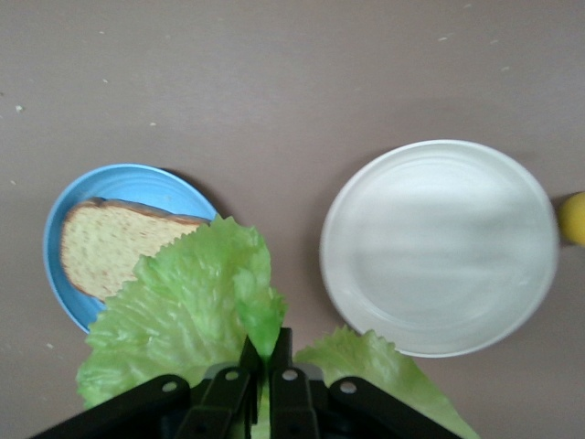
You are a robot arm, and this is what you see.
**From the camera, how far is the plate at (440, 237) in inches?**
12.7 inches

**Does the plate at (440, 237) fit in 10 inches of space side to side?**
yes

